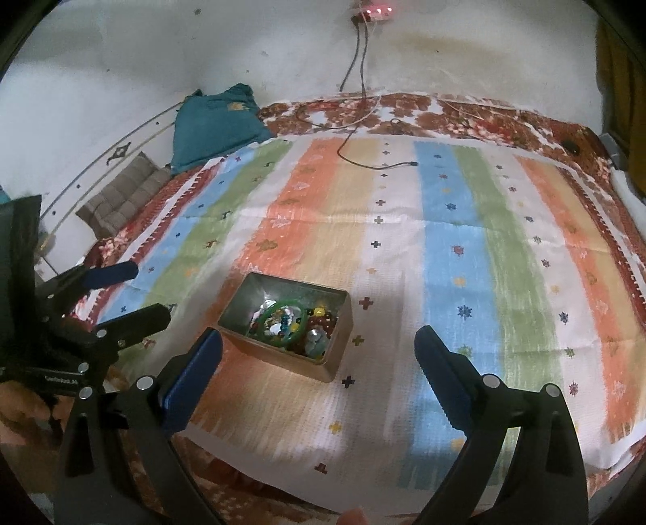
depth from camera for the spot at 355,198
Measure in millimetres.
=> 497
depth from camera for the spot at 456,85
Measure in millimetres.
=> 710
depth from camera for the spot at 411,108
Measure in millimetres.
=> 766
